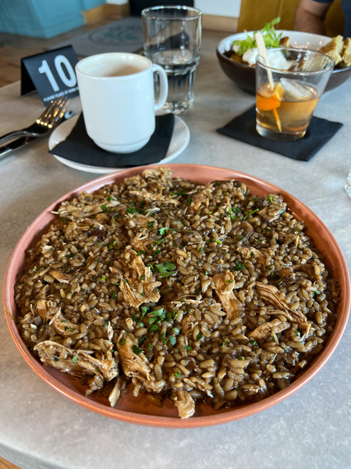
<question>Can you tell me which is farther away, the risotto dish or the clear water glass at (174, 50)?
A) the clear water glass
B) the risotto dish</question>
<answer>A) the clear water glass</answer>
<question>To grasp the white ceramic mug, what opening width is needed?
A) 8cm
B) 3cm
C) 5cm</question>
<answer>A) 8cm</answer>
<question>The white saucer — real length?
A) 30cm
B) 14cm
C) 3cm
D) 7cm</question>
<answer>B) 14cm</answer>
